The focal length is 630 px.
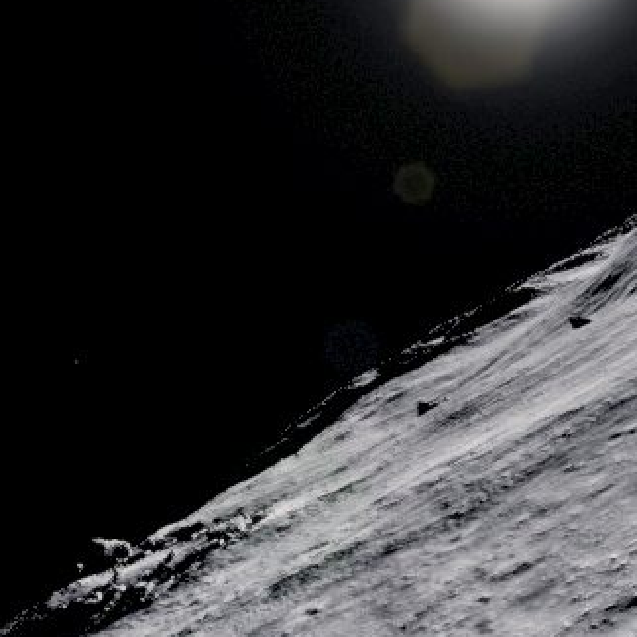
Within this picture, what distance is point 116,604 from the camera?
41.8 m

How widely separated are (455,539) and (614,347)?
1599 cm

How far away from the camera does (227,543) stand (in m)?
43.9

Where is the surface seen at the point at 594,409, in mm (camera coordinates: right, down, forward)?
(7749, 2497, 17055)

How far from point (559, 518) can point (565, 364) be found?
72.8 feet

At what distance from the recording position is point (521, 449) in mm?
18616

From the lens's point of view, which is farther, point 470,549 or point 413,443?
point 413,443

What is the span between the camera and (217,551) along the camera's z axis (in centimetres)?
4292

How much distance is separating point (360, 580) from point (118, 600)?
102ft

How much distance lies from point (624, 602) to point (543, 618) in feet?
4.19

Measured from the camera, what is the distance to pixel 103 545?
182 feet

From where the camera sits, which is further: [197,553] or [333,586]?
[197,553]

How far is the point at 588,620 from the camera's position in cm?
700

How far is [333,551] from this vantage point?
75.1 ft

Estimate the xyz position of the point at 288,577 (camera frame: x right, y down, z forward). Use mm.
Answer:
(-870, 9010, 23643)

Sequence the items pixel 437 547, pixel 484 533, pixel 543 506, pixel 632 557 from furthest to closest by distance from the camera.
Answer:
pixel 437 547
pixel 484 533
pixel 543 506
pixel 632 557

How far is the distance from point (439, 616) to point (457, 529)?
15.3ft

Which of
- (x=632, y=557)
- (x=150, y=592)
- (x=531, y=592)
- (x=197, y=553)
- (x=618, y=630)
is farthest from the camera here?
(x=197, y=553)

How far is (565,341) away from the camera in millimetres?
41350

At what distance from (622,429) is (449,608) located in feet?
18.8

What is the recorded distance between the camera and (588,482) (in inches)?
450

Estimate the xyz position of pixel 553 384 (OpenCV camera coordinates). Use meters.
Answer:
(10.70, 2.89, 27.70)

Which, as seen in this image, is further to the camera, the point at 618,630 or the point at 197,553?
the point at 197,553
